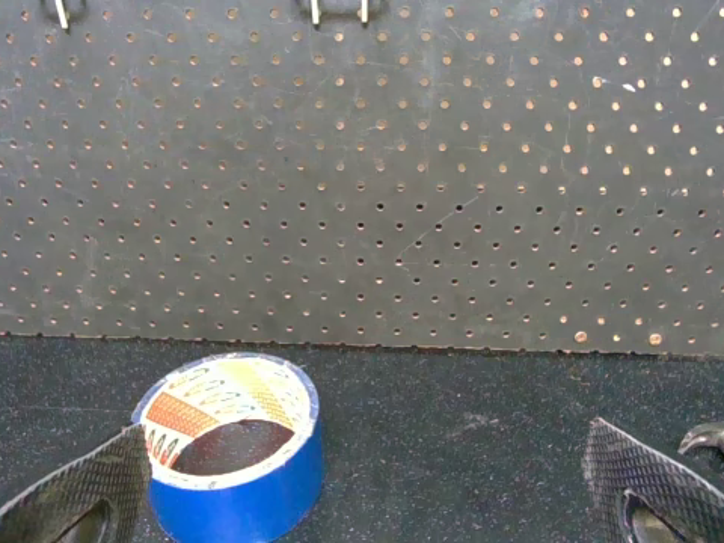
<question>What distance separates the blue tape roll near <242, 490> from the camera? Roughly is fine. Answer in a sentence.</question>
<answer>From where the picture was taken, the blue tape roll near <242, 490> is about 21 cm away.</answer>
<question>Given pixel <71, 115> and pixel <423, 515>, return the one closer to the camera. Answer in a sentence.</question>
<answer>Looking at pixel <71, 115> and pixel <423, 515>, what sits nearer the lens is pixel <423, 515>.</answer>
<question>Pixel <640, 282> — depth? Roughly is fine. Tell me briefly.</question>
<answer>The depth of pixel <640, 282> is 32 cm.</answer>
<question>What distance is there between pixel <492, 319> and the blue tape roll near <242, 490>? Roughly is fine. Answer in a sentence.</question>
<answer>Pixel <492, 319> and the blue tape roll near <242, 490> sit about 20 cm from each other.</answer>
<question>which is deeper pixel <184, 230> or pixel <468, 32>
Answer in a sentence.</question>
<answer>Measured from the camera, the farther of pixel <184, 230> and pixel <468, 32> is pixel <184, 230>.</answer>
